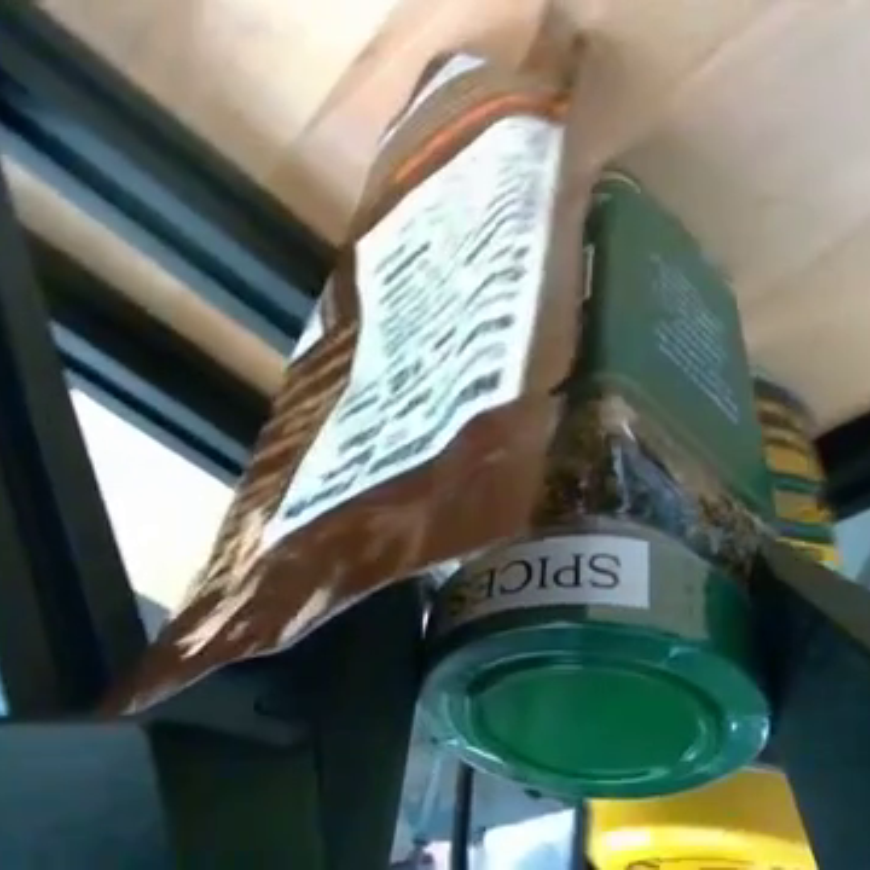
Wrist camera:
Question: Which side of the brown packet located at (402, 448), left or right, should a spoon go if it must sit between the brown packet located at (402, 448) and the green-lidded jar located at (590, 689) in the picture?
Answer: right

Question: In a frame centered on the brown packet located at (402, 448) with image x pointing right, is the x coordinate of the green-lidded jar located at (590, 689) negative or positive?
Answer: positive

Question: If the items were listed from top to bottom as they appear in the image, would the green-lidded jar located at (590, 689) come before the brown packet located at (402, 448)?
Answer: no

